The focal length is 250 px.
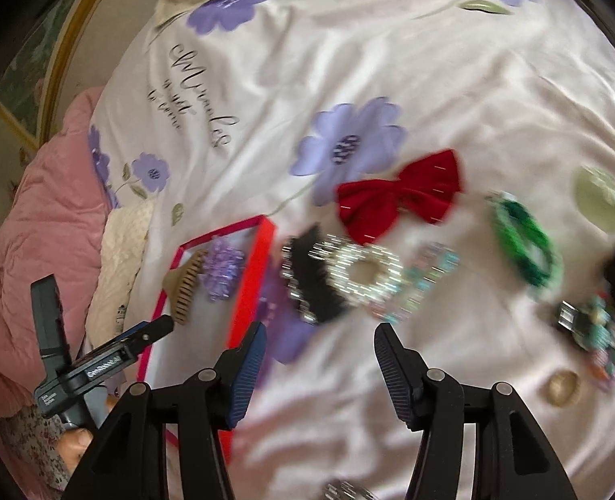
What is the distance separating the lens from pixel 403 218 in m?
0.20

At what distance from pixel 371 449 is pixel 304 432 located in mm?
57

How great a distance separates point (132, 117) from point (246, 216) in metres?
0.44

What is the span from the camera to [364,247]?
0.21m

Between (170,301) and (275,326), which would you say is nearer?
(275,326)

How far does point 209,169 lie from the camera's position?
448mm

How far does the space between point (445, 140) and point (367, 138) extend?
9.7cm

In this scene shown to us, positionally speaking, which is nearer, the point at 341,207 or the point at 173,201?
the point at 341,207

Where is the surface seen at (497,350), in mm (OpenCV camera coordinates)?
(115, 60, 109)

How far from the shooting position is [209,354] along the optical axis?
255 mm

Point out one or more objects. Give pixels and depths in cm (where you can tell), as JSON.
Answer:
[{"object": "black comb", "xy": [313, 277], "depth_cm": 21.4}, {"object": "beaded ring", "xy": [369, 277]}]

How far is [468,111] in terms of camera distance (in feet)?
0.64

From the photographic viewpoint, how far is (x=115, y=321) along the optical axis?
1.465ft

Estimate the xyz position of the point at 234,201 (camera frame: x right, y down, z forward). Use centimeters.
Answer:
(-11.6, -7.8, 37.6)

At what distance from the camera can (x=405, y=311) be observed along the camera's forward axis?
0.16m

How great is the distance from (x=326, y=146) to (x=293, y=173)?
0.06 meters

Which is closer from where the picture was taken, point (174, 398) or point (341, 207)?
point (174, 398)

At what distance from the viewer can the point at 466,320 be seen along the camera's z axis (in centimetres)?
13.2
